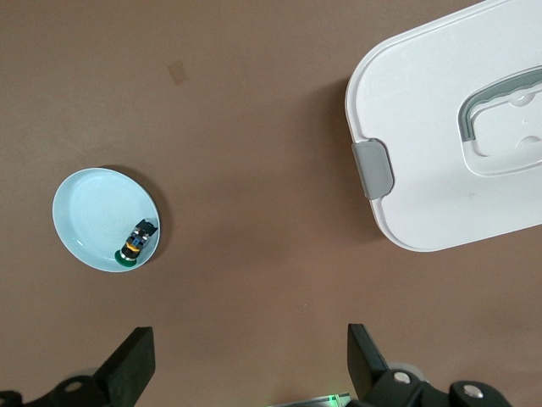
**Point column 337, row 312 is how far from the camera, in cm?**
~58.6 cm

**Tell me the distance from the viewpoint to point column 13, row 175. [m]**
~0.553 m

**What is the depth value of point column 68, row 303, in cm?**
~62.3 cm

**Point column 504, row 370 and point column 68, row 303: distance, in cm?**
~82.5 cm

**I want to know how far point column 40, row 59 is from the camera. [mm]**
~492 mm

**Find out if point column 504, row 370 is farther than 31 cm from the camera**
yes

